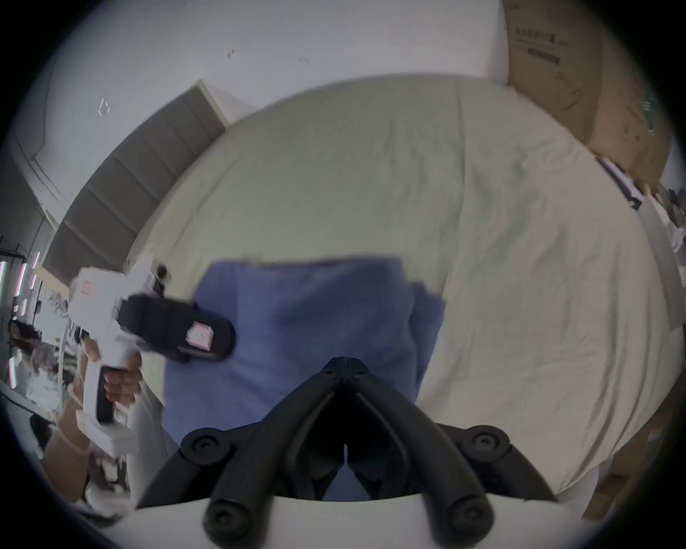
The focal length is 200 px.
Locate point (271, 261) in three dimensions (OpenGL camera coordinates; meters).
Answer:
(-0.080, 0.015, -0.219)

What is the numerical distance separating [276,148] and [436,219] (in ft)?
1.249

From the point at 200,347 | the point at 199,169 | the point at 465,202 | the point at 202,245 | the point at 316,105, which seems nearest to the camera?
the point at 200,347

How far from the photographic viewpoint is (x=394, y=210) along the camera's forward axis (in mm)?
205

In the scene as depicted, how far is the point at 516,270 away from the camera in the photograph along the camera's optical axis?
142 millimetres

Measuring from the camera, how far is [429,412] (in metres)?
0.117

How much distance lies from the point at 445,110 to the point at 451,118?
5.2cm

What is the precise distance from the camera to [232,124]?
858 mm

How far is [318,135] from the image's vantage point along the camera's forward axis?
13.60 inches

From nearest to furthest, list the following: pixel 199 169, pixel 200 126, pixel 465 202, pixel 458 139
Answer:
1. pixel 465 202
2. pixel 458 139
3. pixel 199 169
4. pixel 200 126

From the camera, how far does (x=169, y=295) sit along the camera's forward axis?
0.258 meters

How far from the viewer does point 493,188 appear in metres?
0.185

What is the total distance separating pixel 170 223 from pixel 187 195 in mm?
110

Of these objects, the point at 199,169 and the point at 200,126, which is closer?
the point at 199,169

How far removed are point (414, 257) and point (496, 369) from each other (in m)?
0.120

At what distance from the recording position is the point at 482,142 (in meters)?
0.227

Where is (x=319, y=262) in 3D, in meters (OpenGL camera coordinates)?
(-0.022, 0.013, -0.198)

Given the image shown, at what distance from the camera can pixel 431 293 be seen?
156 mm

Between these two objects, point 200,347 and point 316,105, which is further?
point 316,105

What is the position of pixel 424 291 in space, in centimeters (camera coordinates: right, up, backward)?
(6.7, -1.3, -15.6)

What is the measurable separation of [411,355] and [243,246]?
0.766 ft

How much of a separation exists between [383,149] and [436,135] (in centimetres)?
9.8

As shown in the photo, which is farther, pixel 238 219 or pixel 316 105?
pixel 316 105
